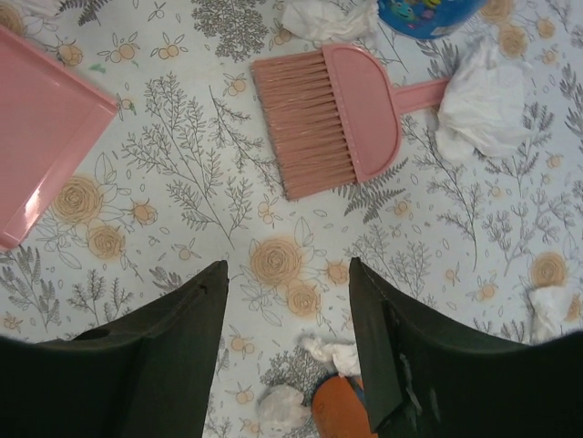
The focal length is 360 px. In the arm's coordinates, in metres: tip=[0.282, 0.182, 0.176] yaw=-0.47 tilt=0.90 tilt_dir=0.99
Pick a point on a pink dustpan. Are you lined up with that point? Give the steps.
Pink dustpan: at (56, 116)
Spot straight below the gripper: (265, 248)
Offset right in the picture ~ -0.168 m
Offset up in the picture ~ 0.106 m
Picture right, in the arm's axes = (cos(yaw), sin(yaw)) = (cos(-0.47), sin(-0.47)) = (0.892, -0.453)
Picture up, in the arm's axes = (-sin(yaw), cos(yaw)) = (0.453, 0.892)
Move = offset right * picture right + offset up * picture up = -0.168 * (0.892, -0.453) + 0.106 * (0.453, 0.892) = (-0.102, 0.171) m
Goal = tip + move = (0.282, 0.182) + (-0.102, 0.171) = (0.180, 0.353) m
Distance to move = sqrt((-0.102)**2 + 0.171**2) = 0.199 m
Lined up (within 0.02 m)? 0.199 >= 0.02, so no
